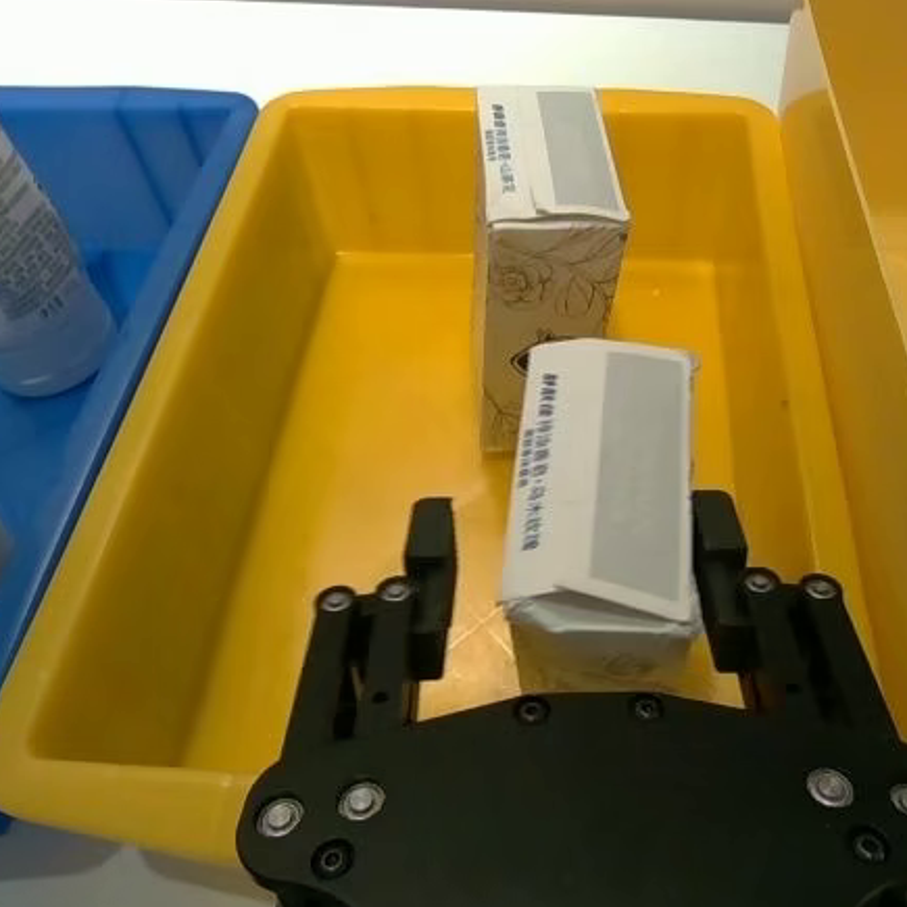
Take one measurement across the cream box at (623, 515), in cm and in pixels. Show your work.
Real span ≈ 3.1 cm
Opposite edges: (509, 515), (689, 515)
Span in the image = 689 − 509 = 180 px
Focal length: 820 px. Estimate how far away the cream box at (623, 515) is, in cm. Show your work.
Depth = focal length × real span / span in the image = 820 × 3.1 / 180 = 14.1 cm
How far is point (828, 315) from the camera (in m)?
0.21
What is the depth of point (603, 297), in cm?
22.1
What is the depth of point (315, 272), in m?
0.33
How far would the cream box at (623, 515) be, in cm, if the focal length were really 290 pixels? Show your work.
Depth = focal length × real span / span in the image = 290 × 3.1 / 180 = 5.0 cm
